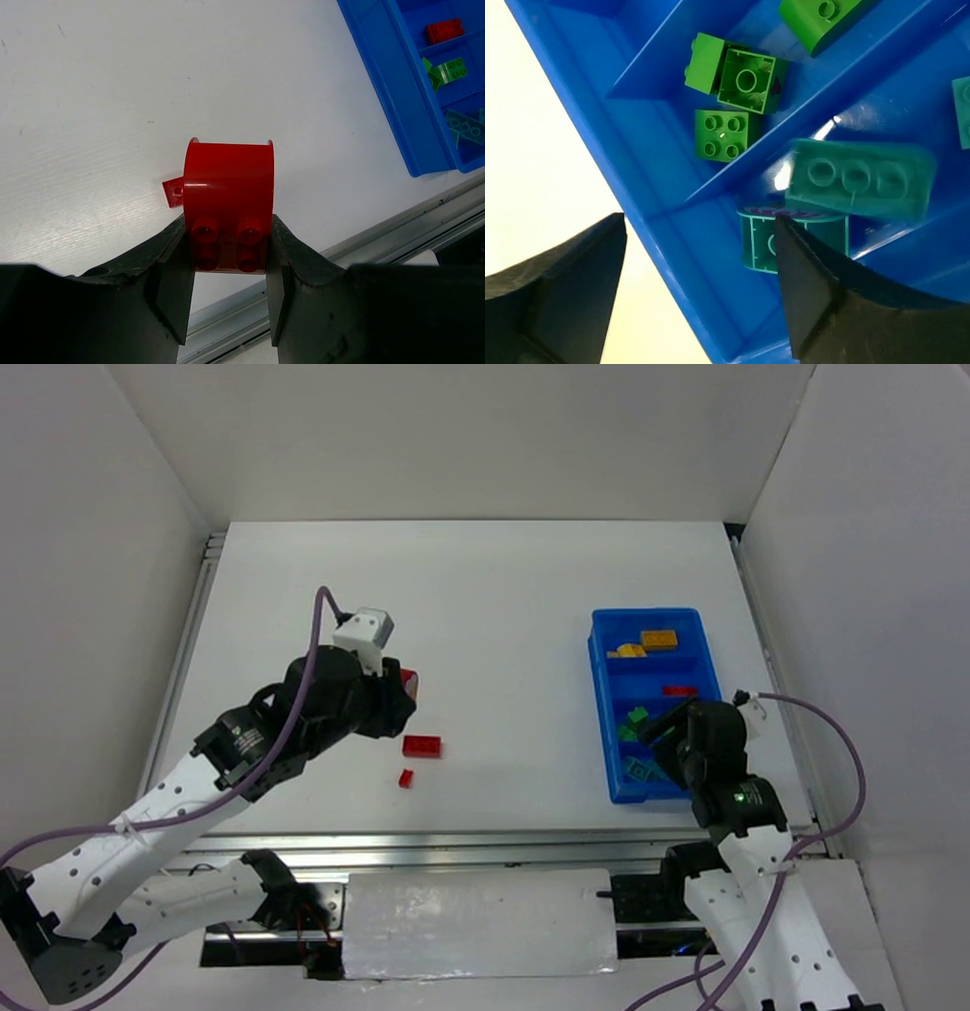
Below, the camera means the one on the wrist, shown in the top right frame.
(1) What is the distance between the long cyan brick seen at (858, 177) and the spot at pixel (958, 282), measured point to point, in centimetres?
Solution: Just about 5.9cm.
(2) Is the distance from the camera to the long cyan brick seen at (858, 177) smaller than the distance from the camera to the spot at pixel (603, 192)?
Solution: Yes
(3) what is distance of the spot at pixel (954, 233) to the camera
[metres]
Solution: I'd estimate 0.183m.
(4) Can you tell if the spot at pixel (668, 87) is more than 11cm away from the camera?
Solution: Yes
